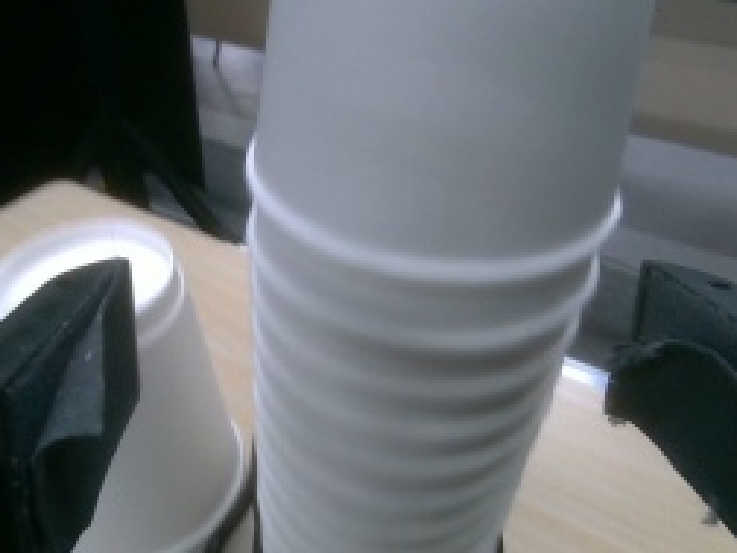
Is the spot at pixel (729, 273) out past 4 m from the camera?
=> no
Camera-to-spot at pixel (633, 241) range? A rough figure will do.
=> 1.8 m
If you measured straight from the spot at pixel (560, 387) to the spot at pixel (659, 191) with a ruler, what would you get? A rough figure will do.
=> 1.7 m
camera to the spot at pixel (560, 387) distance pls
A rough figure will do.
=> 0.5 m
